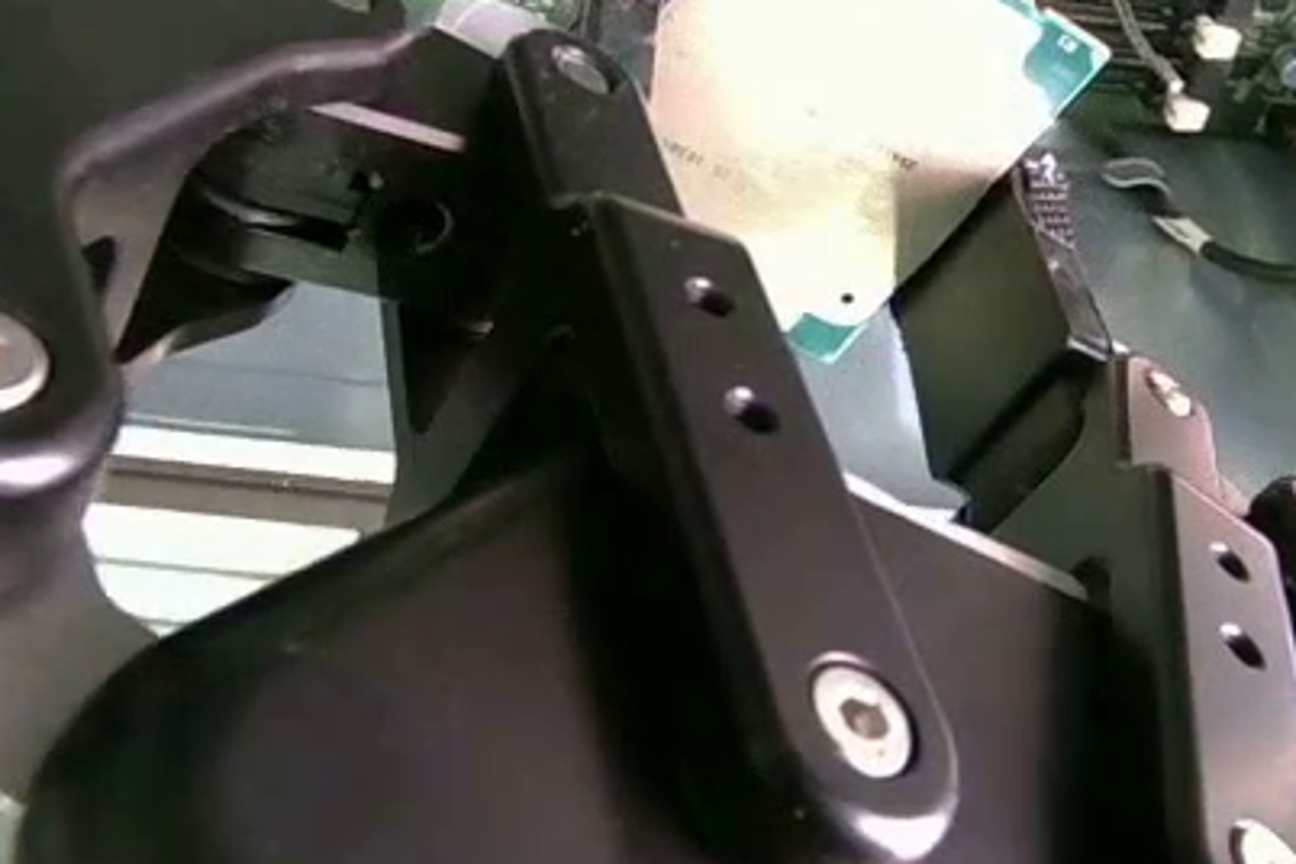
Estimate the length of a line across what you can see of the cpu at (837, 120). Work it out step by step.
Physical size ≈ 4.4 cm
Endpoints: (662, 5), (969, 208)
Size in pixels = sqrt((969 - 662)^2 + (208 - 5)^2) = 368 px
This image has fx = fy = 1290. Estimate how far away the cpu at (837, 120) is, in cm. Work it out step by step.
Distance from the camera = focal length * physical size / size in pixels = 1290 * 4.4 / 368 = 15.4 cm
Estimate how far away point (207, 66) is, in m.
0.090
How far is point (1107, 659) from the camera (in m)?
0.095
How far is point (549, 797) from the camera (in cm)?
6.3
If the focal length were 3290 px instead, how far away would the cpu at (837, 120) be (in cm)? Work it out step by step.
Distance from the camera = focal length * physical size / size in pixels = 3290 * 4.4 / 368 = 39.3 cm
